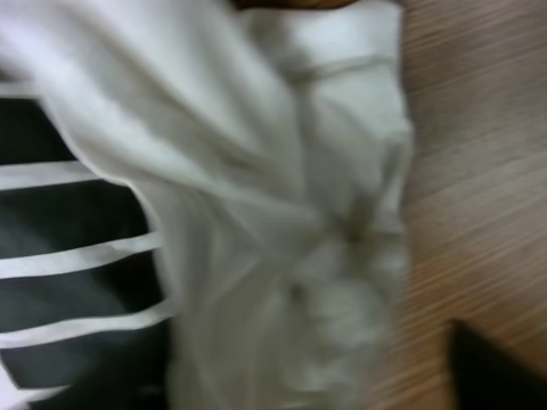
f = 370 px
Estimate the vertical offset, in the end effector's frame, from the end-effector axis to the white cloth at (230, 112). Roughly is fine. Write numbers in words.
up: four centimetres
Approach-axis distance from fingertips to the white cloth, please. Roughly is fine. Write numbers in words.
nine centimetres
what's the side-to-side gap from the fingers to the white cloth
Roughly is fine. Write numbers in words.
left: four centimetres
